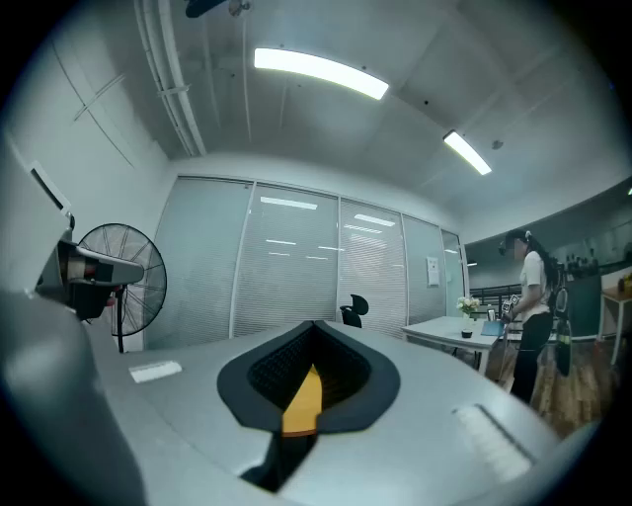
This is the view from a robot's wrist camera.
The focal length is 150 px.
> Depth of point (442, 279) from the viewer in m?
The depth is 2.10 m.
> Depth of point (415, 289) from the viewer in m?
The depth is 1.88 m.
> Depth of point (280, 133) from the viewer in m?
The depth is 1.84 m.
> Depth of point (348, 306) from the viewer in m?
The depth is 1.34 m.
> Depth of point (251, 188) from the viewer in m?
The depth is 1.61 m.
